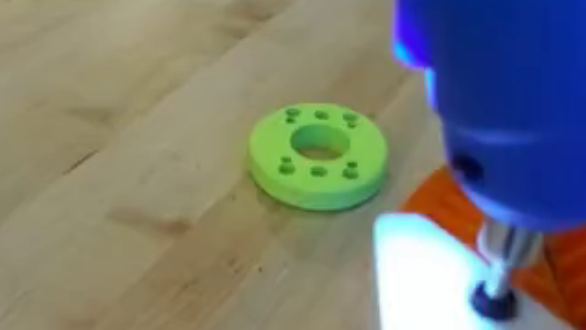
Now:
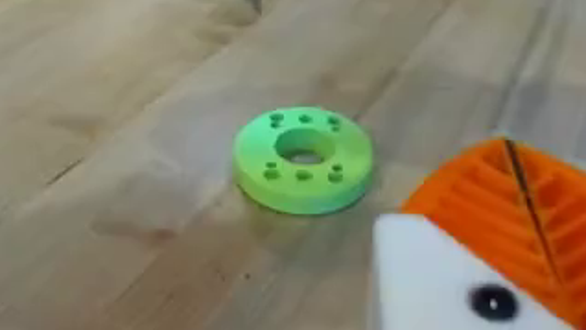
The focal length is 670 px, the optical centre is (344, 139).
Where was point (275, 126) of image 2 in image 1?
[291, 121]
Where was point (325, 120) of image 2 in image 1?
[340, 117]
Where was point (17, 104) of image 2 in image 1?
[35, 92]
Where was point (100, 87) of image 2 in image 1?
[117, 78]
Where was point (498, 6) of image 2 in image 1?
hidden
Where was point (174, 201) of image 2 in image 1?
[189, 193]
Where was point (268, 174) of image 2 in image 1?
[283, 168]
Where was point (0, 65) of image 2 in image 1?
[20, 54]
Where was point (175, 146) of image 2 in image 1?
[191, 138]
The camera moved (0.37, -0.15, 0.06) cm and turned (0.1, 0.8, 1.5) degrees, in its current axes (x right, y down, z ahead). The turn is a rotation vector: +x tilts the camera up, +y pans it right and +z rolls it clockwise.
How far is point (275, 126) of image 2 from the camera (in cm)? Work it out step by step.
Same point in image 1: (291, 121)
Lens distortion: small
Without the rotation = (291, 121) rotated by (-0.1, -0.8, -1.5) degrees = (281, 124)
Shift in x = 281 − 275 = 6 px, too small to triangulate
Depth ≈ 44.3 cm
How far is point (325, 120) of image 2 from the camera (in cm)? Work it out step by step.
Same point in image 1: (340, 117)
Lens distortion: small
Without the rotation = (340, 117) rotated by (-0.1, -0.8, -1.5) degrees = (330, 118)
Shift in x = 330 − 325 = 5 px, too small to triangulate
Depth ≈ 44.5 cm
